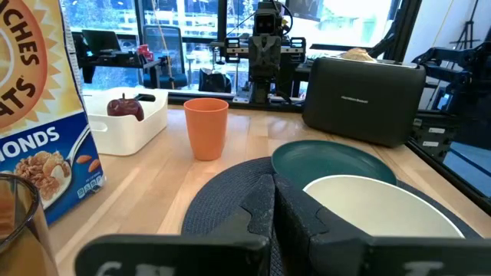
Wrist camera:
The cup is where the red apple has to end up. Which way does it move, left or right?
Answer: right
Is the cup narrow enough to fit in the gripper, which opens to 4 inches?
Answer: yes
